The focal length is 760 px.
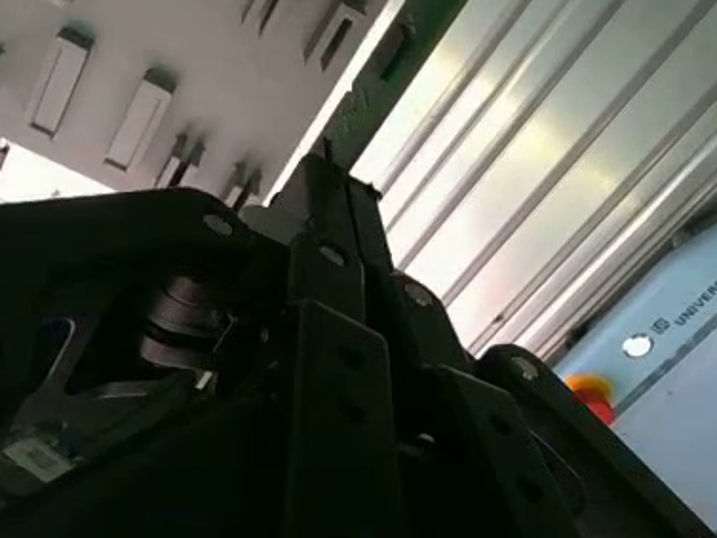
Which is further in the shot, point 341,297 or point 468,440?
point 341,297

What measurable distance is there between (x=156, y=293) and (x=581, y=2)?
1.115 feet

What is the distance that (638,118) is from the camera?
42.4 centimetres

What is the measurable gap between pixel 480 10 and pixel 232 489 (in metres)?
0.352

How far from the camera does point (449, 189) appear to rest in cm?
44.0

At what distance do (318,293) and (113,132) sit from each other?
0.321 m

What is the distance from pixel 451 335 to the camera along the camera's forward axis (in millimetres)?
128

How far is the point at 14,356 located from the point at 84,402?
0.090ft

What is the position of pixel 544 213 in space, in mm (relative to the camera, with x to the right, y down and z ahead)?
(108, -33, 453)

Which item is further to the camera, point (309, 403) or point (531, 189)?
point (531, 189)

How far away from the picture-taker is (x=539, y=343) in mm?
506

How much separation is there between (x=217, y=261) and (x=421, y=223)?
347 mm

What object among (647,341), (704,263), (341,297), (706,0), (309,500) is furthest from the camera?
(647,341)

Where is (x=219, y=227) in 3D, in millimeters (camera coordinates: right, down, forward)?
(-21, -6, 115)

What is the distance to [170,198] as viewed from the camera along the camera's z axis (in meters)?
0.114

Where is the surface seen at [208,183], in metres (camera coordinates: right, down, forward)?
(-0.085, -0.048, 0.420)

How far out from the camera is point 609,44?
0.399 metres

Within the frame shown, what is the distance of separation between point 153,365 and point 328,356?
32 mm

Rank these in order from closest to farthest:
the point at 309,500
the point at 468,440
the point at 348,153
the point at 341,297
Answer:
the point at 309,500
the point at 468,440
the point at 341,297
the point at 348,153

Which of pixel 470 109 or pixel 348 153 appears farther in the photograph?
pixel 470 109

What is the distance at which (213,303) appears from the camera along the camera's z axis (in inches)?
4.42

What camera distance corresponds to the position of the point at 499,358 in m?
0.129

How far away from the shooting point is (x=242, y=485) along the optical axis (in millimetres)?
77
